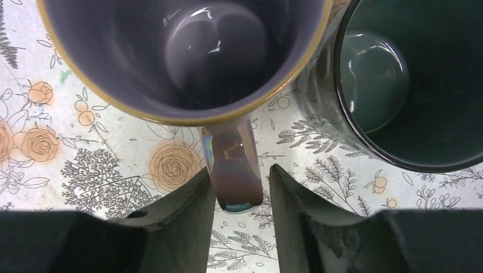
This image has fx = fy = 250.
If the gripper traveled in a straight line from the camera to each object, which trip would be shorter, the handle or the mug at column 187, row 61?
Answer: the handle
If this photo were converted to a disparity image with closer points shown lighter, which would be darker, the handle or the mug?
Answer: the mug
